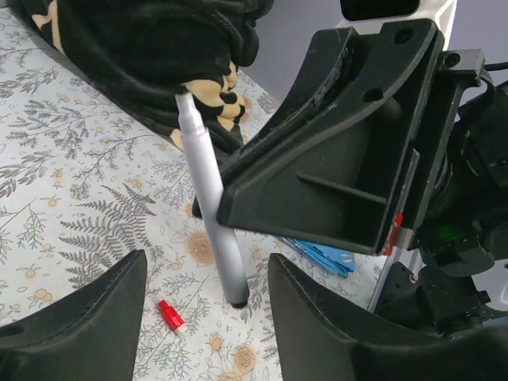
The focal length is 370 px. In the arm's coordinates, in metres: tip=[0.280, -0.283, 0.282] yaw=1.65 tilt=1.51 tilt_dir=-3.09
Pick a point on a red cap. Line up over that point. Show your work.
Red cap: at (173, 319)
Spot straight below the gripper: (209, 258)
Gap right in the image ≈ 0.064 m, after correcting for the viewing angle (in raw pixels, the point is left of the landing spot)
Gap up in the image ≈ 0.070 m, after correcting for the viewing angle (in raw pixels, the point is below the landing spot)
Image right, in the arm's axes = (cos(yaw), sin(yaw)) = (cos(1.65), sin(1.65)) = (-0.079, 0.997)
Image up, in the arm's axes = (-sin(yaw), cos(yaw)) = (-0.997, -0.079)
Move = gap right × image right + gap up × image up = 0.064 × (-0.079, 0.997) + 0.070 × (-0.997, -0.079) = (-0.075, 0.058) m
Goal = tip + move = (0.280, -0.283) + (-0.075, 0.058) = (0.205, -0.225) m
Distance to move = √((-0.075)² + 0.058²) = 0.095 m
Lined up before the move (within 0.02 m)? 0.095 ≥ 0.02, so no
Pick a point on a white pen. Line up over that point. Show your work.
White pen: at (196, 136)
Spot straight below the gripper: (209, 258)
Gap right in the image ≈ -0.025 m
Gap up in the image ≈ 0.010 m
Image right, in the arm's axes = (cos(yaw), sin(yaw)) = (cos(1.65), sin(1.65)) = (-0.079, 0.997)
Image up, in the arm's axes = (-sin(yaw), cos(yaw)) = (-0.997, -0.079)
Move = gap right × image right + gap up × image up = -0.025 × (-0.079, 0.997) + 0.010 × (-0.997, -0.079) = (-0.008, -0.026) m
Goal = tip + move = (0.280, -0.283) + (-0.008, -0.026) = (0.272, -0.309) m
Distance to move = √((-0.008)² + (-0.026)²) = 0.027 m
Lined up before the move (within 0.02 m)? 0.027 ≥ 0.02, so no
